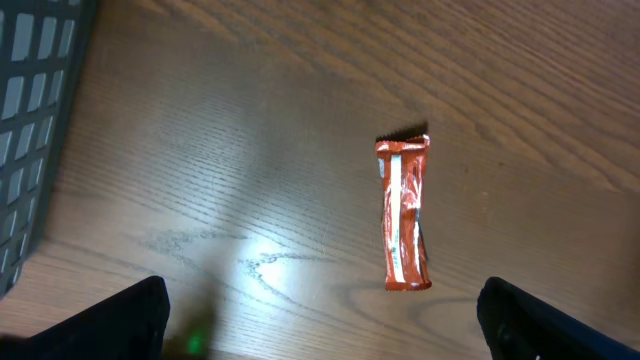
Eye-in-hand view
Which way should the end effector shift to line up with the orange packet at (401, 154), left or right? right
Suppose you drive the end effector forward by 13 centimeters. Would you still come up short of the orange packet at (401, 154)? Yes.
